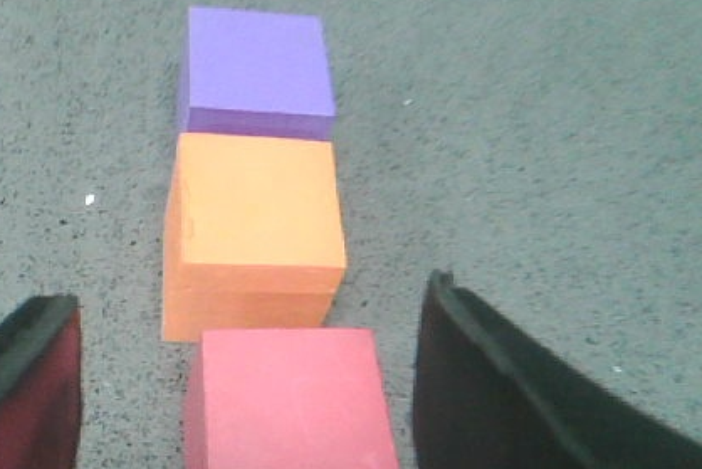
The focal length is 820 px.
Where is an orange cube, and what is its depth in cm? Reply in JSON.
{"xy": [254, 249], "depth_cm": 29.0}
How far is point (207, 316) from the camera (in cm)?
31.1
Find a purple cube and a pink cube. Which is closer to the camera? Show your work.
Purple cube: at (254, 68), depth ≈ 34.8 cm
Pink cube: at (291, 463), depth ≈ 24.3 cm
Compare the depths: 24.3 < 34.8
Closer: pink cube
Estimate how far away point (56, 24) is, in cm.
43.2
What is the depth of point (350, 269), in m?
0.36
